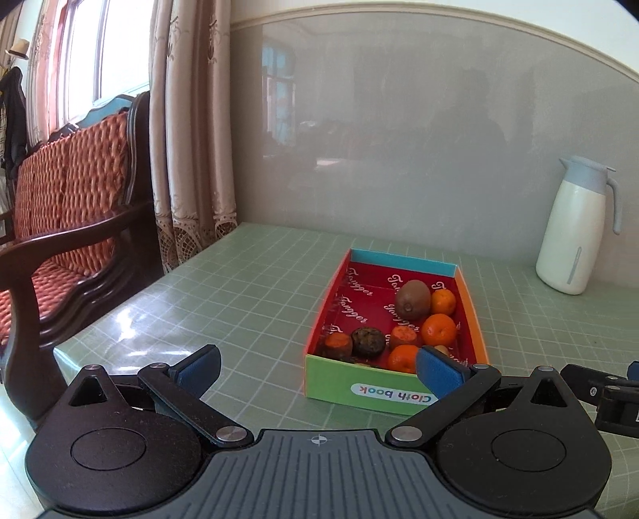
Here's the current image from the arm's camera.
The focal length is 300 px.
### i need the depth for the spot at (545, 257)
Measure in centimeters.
45.6 cm

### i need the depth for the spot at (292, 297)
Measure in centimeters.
41.5 cm

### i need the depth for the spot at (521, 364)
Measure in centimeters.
28.8 cm

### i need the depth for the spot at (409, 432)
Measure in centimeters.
6.1 cm

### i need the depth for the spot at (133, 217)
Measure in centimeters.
62.5 cm

